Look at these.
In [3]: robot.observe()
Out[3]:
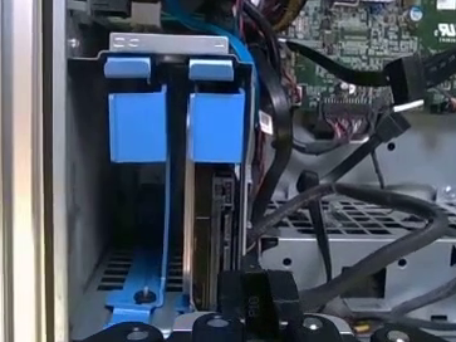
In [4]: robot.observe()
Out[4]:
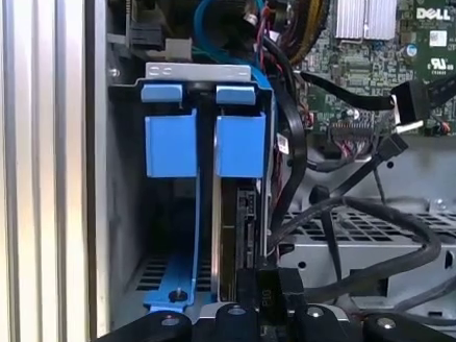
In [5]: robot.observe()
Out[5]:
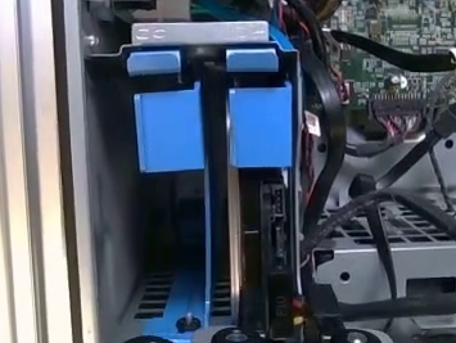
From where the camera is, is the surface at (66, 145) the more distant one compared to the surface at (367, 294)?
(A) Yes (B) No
B
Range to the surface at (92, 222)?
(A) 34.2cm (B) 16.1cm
B
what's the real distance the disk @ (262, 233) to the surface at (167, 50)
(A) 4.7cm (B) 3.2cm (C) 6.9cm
C
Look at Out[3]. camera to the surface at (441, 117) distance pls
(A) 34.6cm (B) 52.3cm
A
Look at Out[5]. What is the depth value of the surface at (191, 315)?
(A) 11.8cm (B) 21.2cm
B
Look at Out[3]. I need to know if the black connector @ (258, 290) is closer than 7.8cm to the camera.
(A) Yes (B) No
B
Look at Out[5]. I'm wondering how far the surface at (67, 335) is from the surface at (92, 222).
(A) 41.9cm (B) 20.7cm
B
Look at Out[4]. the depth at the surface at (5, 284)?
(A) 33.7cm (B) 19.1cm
A
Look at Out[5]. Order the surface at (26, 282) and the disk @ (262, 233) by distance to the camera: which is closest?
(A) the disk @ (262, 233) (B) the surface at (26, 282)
A
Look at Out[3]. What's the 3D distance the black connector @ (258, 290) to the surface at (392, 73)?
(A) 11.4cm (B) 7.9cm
B
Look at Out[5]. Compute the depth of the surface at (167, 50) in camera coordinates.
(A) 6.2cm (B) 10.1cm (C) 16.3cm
C
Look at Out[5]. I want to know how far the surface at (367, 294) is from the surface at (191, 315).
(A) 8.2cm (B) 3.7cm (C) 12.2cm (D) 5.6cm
A
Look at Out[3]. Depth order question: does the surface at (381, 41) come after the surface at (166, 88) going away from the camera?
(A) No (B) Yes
B
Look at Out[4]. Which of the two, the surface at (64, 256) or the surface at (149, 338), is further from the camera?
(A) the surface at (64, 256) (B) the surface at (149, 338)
A
